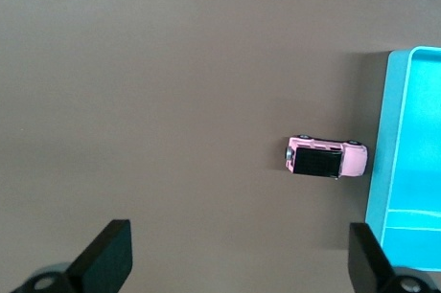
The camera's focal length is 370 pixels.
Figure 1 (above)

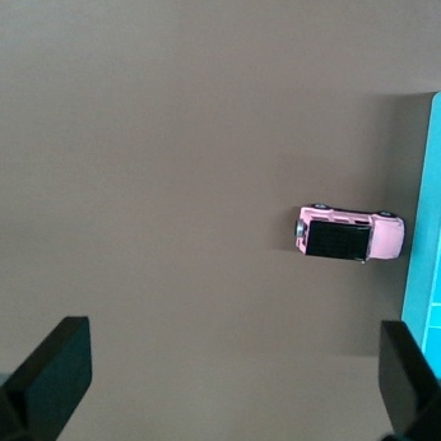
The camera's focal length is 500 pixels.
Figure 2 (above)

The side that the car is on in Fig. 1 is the right.
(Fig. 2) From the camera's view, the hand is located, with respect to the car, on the left.
